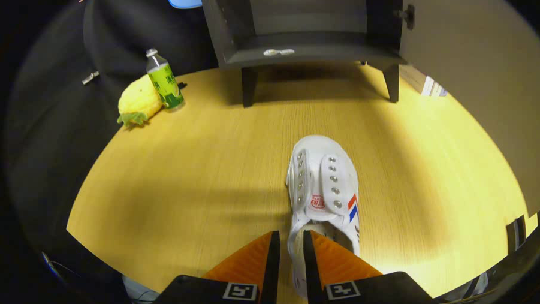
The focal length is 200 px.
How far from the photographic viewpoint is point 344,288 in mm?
61

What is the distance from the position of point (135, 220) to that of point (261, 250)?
26.8cm

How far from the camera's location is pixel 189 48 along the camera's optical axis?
22.17 inches

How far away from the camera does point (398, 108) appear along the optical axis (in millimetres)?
321

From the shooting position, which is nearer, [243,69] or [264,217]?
[264,217]

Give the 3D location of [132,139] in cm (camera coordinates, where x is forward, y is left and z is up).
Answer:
(41.7, 35.9, 3.6)

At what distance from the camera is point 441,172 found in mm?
211

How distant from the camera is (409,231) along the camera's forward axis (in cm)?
17.3

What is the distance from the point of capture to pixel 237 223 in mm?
229

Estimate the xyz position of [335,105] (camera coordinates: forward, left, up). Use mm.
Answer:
(355, -126, 105)

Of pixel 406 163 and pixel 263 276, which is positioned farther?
pixel 406 163

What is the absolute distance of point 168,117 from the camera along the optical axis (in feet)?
1.46

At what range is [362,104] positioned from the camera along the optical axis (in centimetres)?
34.5

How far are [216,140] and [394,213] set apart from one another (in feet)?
1.01

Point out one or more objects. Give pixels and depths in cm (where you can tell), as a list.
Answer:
- bottle (164,78): 38.8 cm
- white shoe (323,186)
- yellow pineapple-shaped plush toy (138,102): 40.6 cm
- table (190,186): 28.3 cm
- shoe cabinet (302,6): 38.2 cm

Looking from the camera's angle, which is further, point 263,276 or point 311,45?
point 311,45

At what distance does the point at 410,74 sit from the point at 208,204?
21.23 inches

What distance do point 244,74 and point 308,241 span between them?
352 millimetres
